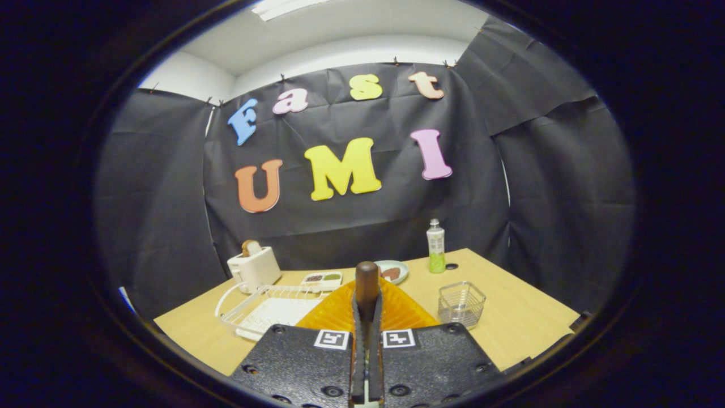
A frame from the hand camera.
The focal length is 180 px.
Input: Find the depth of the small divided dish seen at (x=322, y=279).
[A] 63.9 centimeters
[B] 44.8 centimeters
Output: [A] 63.9 centimeters
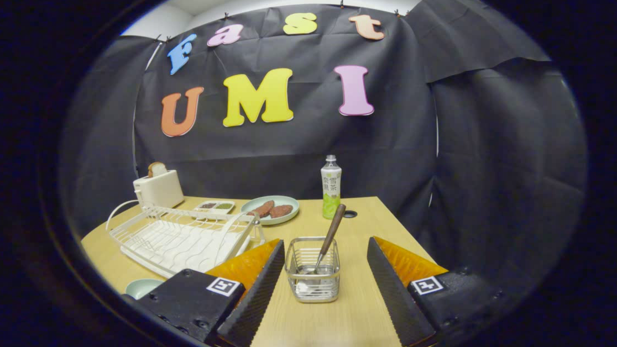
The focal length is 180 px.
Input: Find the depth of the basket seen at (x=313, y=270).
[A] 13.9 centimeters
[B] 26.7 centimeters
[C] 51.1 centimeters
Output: [B] 26.7 centimeters
